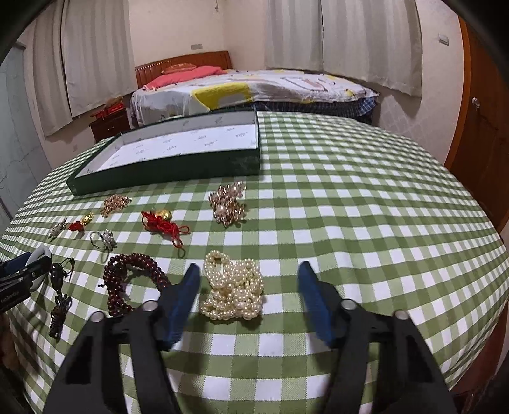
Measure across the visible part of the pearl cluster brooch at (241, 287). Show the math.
Real size: about 3.4 cm
Opposite edges: (210, 284), (263, 290)
Size in pixels = sqrt((263 - 210)^2 + (290 - 284)^2) = 53 px
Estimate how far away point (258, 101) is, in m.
0.632
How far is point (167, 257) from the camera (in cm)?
15.0
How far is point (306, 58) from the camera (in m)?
1.276
